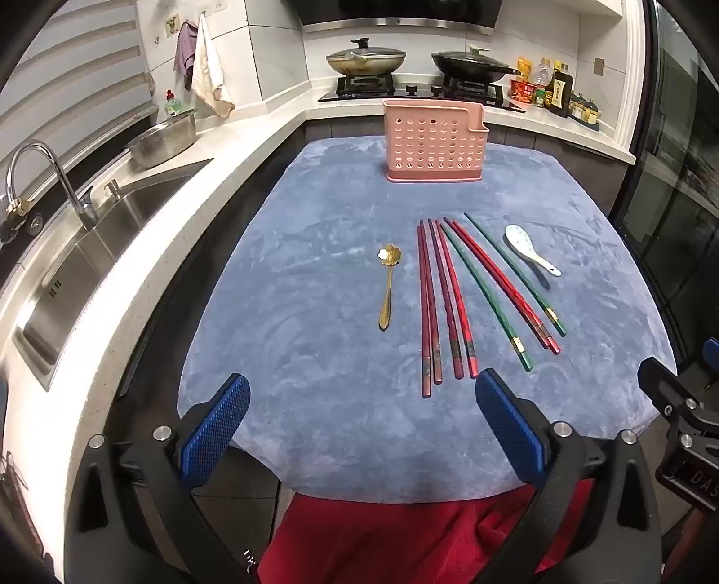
Which one is deeper in the image, the blue cloth at <314, 251> or point <210, 316>? the blue cloth at <314, 251>
Which would the camera see as farther away: the gold spoon at <386, 313> or point <430, 181>? point <430, 181>
distance camera the red chopsticks at <448, 305>
No need to be exact. 30 cm
Can you tell how far point <304, 222> is from the camera? No need to be exact. 41 cm
How far back from the lens is point <416, 331>? No need to be exact. 28 cm
